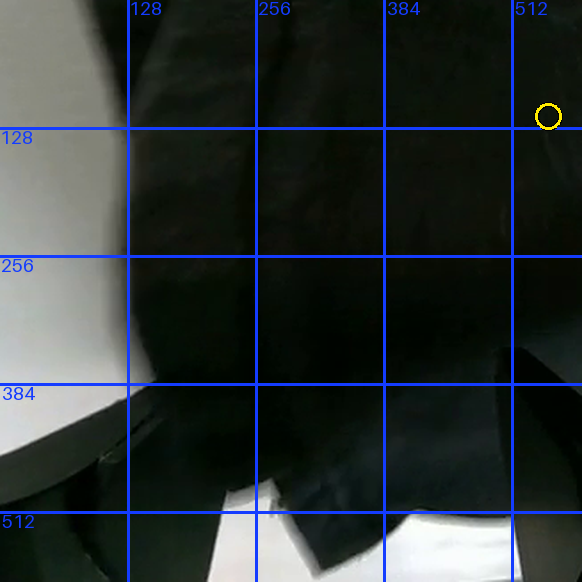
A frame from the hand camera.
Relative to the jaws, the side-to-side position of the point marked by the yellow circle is 3.1 centimetres right.
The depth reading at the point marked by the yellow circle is 11.3 centimetres.
